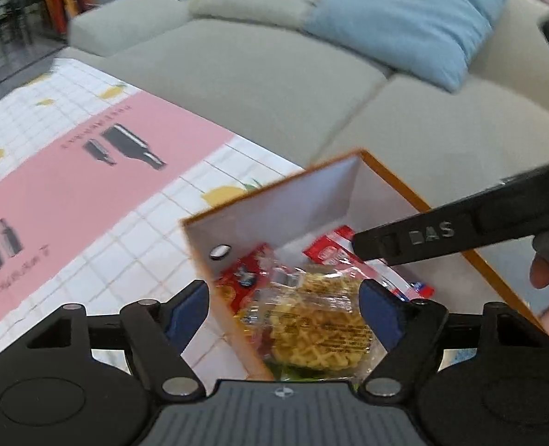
Query: I'd like the distance from the camera to point (86, 50).
[a] 889mm
[b] 544mm
Result: [a] 889mm
Query: Given point (33, 336) and point (470, 289), return the one farther from the camera.
[a] point (33, 336)
[b] point (470, 289)
Result: [b] point (470, 289)
Query: depth of point (298, 232)
[a] 2786mm
[b] 410mm
[c] 1471mm
[d] 777mm
Result: [b] 410mm
Query: Checking: how far is point (241, 244) from my camera right now?
[a] 1161mm
[b] 362mm
[c] 649mm
Result: [b] 362mm
Query: Which is nearer in depth, point (536, 199) or point (104, 243)?
[a] point (536, 199)
[b] point (104, 243)
Result: [a] point (536, 199)
Query: Length of the straight line joining point (241, 244) and point (33, 336)?
[a] 187mm
[b] 292mm
[c] 120mm
Result: [b] 292mm
